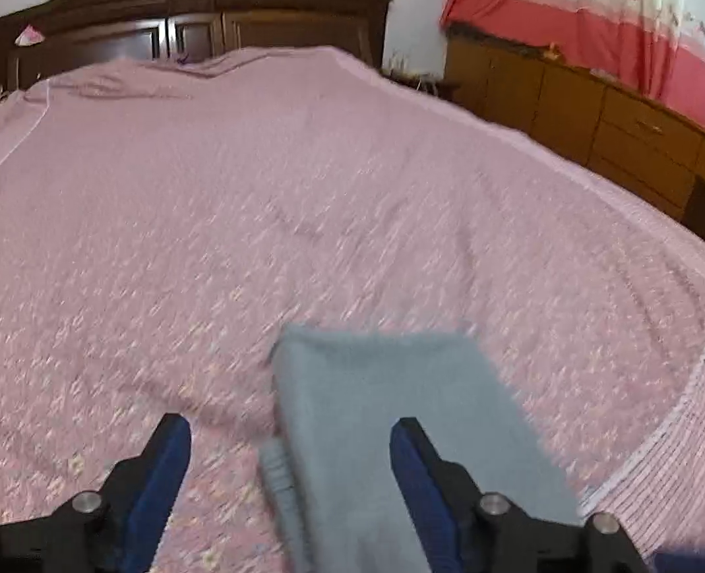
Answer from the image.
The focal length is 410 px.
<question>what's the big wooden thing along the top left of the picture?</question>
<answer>a dark wooden headboard</answer>
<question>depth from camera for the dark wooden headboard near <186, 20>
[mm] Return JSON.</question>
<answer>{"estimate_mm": 1540}</answer>
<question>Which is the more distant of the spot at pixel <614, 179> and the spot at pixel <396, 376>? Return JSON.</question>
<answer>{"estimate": "spot at pixel <614, 179>"}</answer>
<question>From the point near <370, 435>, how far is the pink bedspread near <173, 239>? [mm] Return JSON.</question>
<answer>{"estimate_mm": 318}</answer>
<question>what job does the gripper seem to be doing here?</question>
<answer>folding or picking up a cloth item</answer>
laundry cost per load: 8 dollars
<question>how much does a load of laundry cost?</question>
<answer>8 dollars</answer>
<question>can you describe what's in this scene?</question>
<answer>a bed with a pink floral cover fills most of the view, with a folded grey cloth item lying near the front between two gripper fingers. behind it there's a dark wooden headboard, and on the right are wooden cabinets with a red and pink curtain above them.</answer>
